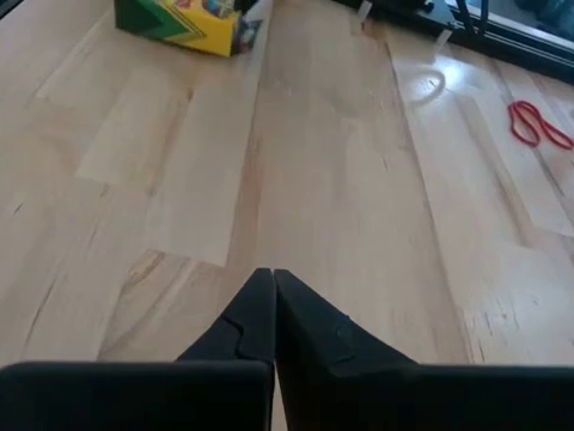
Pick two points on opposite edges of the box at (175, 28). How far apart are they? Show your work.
Physical span ≈ 12.2 cm
Edge pixels: (118, 28), (258, 28)
Apparent span = 258 - 118 = 140 px
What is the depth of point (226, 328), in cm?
6.9
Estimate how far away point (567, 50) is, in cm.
52.8
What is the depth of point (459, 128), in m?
0.36
